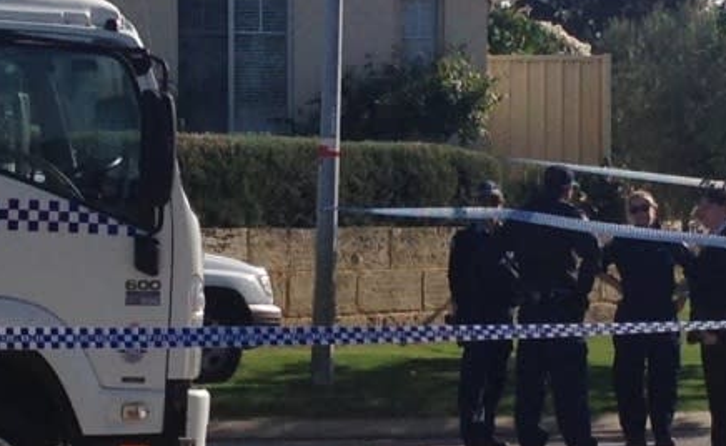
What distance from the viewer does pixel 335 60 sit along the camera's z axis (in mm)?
17266

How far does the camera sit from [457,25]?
26.4 m

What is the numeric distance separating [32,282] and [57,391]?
0.57 metres

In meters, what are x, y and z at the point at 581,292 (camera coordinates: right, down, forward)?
(1.44, 0.45, 13.29)

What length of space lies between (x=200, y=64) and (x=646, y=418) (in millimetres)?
11225

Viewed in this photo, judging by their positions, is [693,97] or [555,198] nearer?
[555,198]

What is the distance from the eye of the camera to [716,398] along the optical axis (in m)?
13.8

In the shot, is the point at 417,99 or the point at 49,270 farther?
the point at 417,99

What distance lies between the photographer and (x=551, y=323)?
520 inches

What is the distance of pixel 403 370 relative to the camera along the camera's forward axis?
17.8 m

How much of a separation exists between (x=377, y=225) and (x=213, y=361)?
5.90 m

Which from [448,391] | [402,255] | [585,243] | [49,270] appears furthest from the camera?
[402,255]

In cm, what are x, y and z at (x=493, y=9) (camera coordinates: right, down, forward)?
(234, -384, 3618)

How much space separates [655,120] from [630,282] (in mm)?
15035

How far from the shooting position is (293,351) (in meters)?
19.3

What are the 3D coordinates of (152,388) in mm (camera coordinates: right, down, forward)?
(-1007, 793, 9568)

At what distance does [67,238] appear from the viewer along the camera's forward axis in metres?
9.32

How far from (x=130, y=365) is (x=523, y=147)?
18206 mm

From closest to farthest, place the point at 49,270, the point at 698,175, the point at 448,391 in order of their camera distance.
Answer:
the point at 49,270, the point at 448,391, the point at 698,175

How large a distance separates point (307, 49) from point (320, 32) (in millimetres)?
270

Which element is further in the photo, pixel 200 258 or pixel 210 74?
pixel 210 74

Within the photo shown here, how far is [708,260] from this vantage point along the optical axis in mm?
13842

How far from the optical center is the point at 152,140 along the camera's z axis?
9.34m
